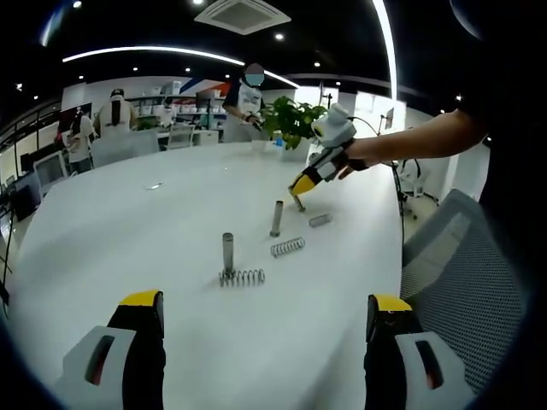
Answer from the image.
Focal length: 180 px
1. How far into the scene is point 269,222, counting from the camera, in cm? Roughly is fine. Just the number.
32
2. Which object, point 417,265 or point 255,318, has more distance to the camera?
point 417,265
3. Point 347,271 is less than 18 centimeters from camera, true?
Nope.
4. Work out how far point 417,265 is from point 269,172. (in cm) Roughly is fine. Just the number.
53
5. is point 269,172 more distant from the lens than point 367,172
Nope.
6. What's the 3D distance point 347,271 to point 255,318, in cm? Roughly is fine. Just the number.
14
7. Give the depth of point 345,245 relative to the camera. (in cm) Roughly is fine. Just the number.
28
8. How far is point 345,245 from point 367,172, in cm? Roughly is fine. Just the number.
82
